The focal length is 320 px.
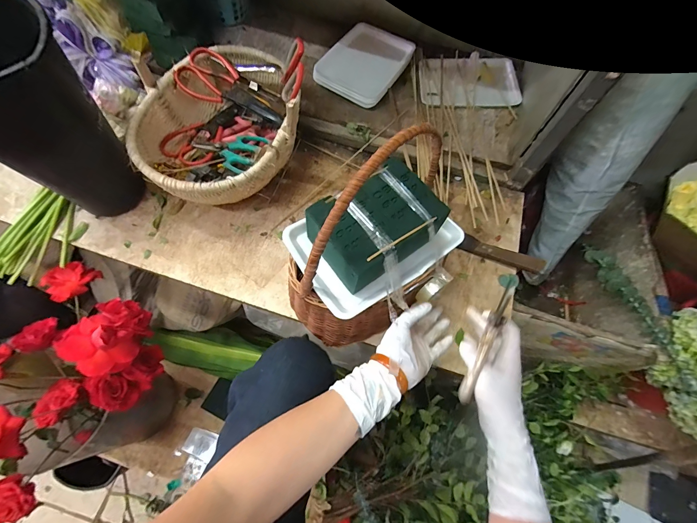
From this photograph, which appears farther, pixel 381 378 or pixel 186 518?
pixel 381 378

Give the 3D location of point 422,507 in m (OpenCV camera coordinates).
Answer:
(0.165, 0.544, 0.712)

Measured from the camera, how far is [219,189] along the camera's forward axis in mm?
524

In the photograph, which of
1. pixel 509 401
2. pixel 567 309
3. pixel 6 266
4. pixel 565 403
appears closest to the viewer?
pixel 509 401

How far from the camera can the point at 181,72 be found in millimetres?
622

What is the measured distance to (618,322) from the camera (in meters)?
0.802

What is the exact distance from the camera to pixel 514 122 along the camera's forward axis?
29.59 inches

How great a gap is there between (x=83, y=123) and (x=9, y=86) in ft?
0.351

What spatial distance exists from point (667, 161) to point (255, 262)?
42.72 inches

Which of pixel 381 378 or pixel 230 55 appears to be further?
pixel 230 55

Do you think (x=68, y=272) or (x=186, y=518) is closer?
(x=186, y=518)

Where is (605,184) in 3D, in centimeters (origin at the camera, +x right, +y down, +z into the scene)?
(54.7, -16.4, 68.4)

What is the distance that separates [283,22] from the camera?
85.5 centimetres

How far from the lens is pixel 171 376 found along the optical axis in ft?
2.899

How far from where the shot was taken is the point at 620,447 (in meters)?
1.124

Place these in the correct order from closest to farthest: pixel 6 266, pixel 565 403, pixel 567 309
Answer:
pixel 6 266 < pixel 565 403 < pixel 567 309

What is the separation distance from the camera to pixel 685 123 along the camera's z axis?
77.3cm

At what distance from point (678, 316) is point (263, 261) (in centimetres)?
89.0

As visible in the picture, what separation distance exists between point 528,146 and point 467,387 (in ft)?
1.672

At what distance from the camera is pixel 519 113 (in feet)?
2.463

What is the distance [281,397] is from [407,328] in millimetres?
191

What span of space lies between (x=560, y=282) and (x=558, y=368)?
0.356 meters

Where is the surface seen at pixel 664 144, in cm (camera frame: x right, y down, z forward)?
(82.1, -30.6, 83.5)
